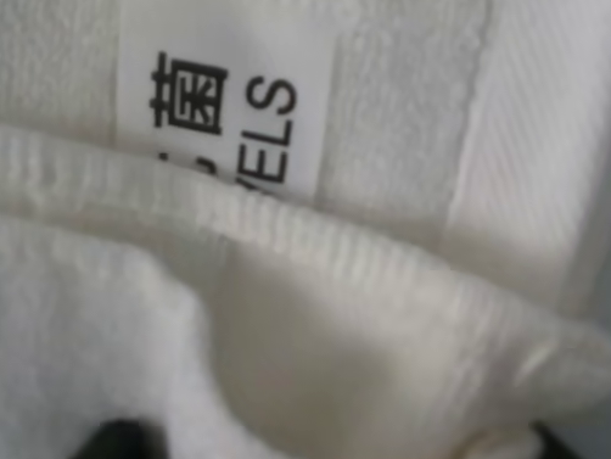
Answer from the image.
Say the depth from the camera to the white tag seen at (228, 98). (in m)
Estimated at 0.106 m.

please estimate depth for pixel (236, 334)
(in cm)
Roughly 10.9 cm.

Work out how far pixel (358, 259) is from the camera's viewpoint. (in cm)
The depth is 10.4 cm.

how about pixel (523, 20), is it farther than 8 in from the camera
Nope

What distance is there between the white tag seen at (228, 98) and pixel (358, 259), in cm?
It's about 2.9 cm.

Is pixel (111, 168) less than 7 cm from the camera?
Nope

